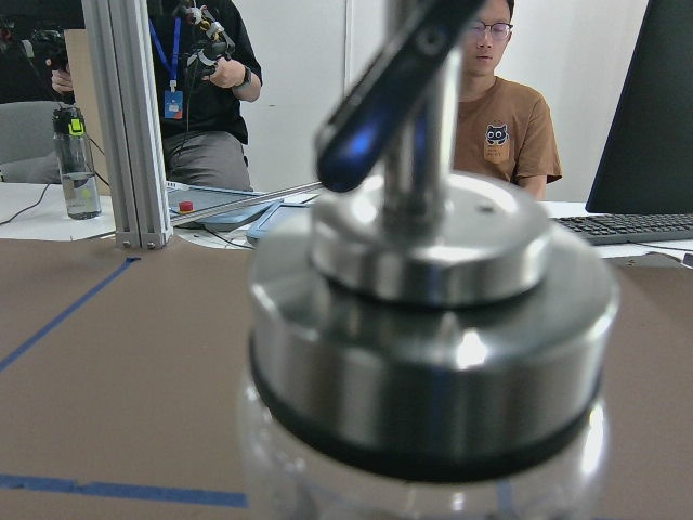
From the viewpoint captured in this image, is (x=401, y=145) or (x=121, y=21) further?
(x=121, y=21)

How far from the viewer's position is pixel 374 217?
0.213 metres

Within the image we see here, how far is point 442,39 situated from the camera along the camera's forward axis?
153mm

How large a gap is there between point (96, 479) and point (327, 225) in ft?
0.753

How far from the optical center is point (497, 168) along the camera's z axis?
158.1 cm

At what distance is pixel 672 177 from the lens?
73.6 cm

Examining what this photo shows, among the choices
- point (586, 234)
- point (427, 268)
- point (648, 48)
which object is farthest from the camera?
point (586, 234)

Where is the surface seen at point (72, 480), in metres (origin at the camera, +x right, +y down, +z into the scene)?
(-0.168, 0.136, 0.304)

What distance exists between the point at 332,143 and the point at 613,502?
28.2 cm

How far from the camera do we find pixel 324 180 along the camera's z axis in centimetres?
15.8

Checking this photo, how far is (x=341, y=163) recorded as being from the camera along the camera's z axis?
15.4 centimetres

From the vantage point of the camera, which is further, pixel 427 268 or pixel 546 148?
pixel 546 148

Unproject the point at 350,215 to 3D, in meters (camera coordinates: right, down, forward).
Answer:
(0.001, -0.019, 0.214)

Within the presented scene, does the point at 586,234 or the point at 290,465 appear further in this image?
the point at 586,234

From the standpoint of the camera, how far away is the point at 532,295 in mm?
222

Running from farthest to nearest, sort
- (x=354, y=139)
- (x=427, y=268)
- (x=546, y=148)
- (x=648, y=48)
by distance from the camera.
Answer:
(x=546, y=148) > (x=648, y=48) > (x=427, y=268) > (x=354, y=139)

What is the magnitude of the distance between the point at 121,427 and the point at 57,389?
0.256 feet

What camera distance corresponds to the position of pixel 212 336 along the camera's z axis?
466 mm

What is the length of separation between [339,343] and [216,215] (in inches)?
35.08

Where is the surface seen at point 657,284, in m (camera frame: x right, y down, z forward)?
(0.367, 0.031, 0.591)

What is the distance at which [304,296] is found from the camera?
207 millimetres

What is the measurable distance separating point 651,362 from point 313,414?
14.50 inches

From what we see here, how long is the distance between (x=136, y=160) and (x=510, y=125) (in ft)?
4.090
